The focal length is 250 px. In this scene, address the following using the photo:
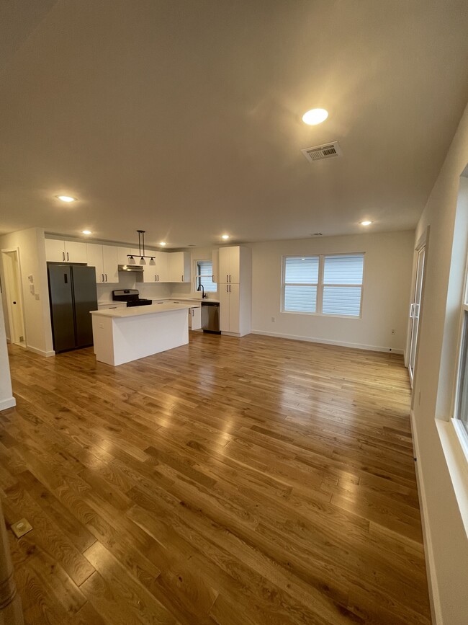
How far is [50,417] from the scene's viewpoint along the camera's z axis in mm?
2646

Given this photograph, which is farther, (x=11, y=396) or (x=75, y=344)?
(x=75, y=344)

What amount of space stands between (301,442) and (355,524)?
78 cm

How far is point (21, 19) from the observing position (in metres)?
0.75

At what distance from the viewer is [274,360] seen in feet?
15.2

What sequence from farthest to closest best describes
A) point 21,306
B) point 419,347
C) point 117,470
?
1. point 21,306
2. point 419,347
3. point 117,470

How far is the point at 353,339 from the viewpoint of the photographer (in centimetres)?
553

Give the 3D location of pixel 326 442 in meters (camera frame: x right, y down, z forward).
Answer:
(0.86, 1.20, 2.32)

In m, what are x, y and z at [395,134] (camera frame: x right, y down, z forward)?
(1.05, -1.15, 1.62)

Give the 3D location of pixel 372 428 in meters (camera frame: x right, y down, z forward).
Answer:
(1.41, 1.18, 2.54)

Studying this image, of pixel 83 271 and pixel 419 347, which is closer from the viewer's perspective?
pixel 419 347

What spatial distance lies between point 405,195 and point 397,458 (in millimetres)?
2689

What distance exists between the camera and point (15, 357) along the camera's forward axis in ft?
15.5

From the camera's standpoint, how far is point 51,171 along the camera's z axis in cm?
221

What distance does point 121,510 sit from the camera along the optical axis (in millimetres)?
1592

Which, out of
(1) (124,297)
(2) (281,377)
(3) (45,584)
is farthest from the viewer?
(1) (124,297)

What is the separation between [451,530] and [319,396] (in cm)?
226

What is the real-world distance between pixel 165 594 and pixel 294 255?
588 centimetres

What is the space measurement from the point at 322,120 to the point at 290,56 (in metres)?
0.51

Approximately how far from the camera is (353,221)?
161 inches

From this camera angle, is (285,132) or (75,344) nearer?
(285,132)

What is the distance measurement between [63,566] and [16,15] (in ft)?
7.41

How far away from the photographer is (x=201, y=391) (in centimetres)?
331
